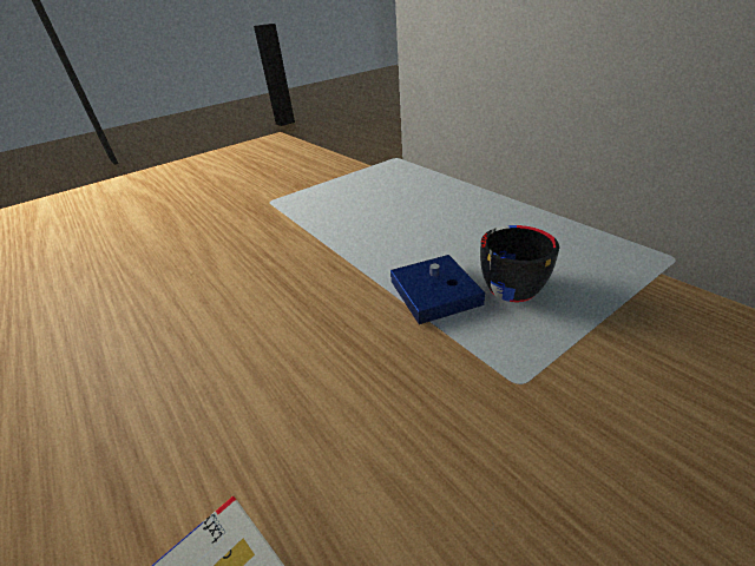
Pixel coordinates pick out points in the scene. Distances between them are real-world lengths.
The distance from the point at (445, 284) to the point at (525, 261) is 7 centimeters.
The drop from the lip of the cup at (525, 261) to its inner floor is 4 centimeters.
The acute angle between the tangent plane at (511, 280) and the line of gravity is 7 deg.
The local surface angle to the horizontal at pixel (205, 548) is 0 deg.
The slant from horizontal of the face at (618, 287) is 0 deg.
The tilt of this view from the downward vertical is 54 deg.
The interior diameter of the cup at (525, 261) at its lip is 5 centimeters.
